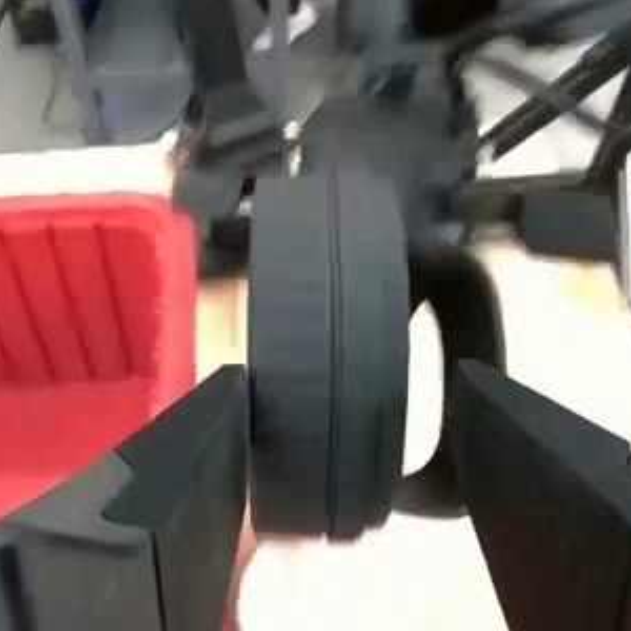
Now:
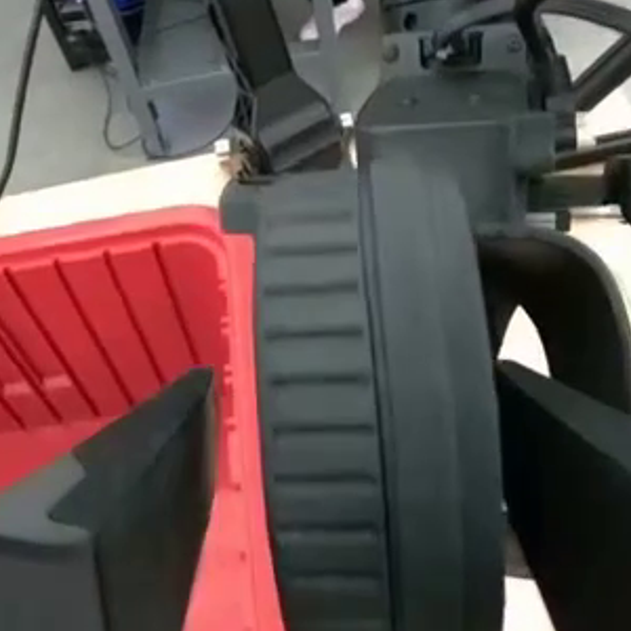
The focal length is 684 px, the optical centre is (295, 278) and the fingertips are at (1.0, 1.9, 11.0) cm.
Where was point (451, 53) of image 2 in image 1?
[388, 82]
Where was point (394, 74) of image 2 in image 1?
[338, 94]
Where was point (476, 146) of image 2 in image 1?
[400, 165]
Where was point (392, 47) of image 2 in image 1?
[339, 69]
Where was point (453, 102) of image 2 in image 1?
[386, 125]
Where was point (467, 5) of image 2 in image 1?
[408, 43]
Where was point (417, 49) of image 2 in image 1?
[361, 75]
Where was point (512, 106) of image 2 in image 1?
[432, 134]
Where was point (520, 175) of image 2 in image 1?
[433, 194]
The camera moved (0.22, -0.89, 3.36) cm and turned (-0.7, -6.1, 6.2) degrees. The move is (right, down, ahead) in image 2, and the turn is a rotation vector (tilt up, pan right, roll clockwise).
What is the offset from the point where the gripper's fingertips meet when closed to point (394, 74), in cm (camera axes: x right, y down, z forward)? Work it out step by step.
Same point in image 1: (338, 94)
Lens distortion: small
Corrected for the turn = (338, 94) rotated by (0.7, 6.1, -6.2) degrees = (391, 75)
Disparity in x = 391 - 394 = -3 px, too small to triangulate
Depth by eye ≈ 23.4 cm
Right of the camera = (x - centre x) * depth / focal length = (394 - 295) * 23.4 / 684 = 3.4 cm
Down from the camera = (y - centre y) * depth / focal length = (74 - 278) * 23.4 / 684 = -7.0 cm
From the fingertips = (right, down, depth) - fingertips = (3.4, -7.0, 23.4) - (1.0, 1.9, 11.0) = (2.4, -8.9, 12.4) cm
Between the fingers? no
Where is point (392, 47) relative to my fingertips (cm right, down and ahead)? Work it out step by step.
Same point in image 1: (339, 69)
Lens distortion: small
Corrected for the turn = (339, 69) rotated by (0.7, 6.1, -6.2) degrees = (389, 50)
Disparity in x = 389 - 392 = -3 px, too small to triangulate
Depth by eye ≈ 23.7 cm
Right of the camera = (x - centre x) * depth / focal length = (392 - 295) * 23.7 / 684 = 3.4 cm
Down from the camera = (y - centre y) * depth / focal length = (47 - 278) * 23.7 / 684 = -8.0 cm
From the fingertips = (right, down, depth) - fingertips = (3.4, -8.0, 23.7) - (1.0, 1.9, 11.0) = (2.4, -9.9, 12.7) cm
Between the fingers? no
